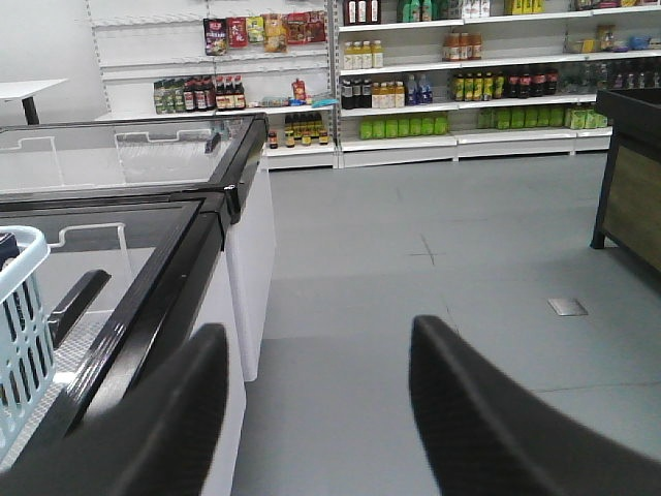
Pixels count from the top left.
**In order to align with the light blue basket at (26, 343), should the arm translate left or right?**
Left

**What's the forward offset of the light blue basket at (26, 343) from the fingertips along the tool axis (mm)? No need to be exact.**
275 mm

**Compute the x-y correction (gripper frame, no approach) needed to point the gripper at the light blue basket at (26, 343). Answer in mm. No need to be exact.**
246 mm left, 184 mm down

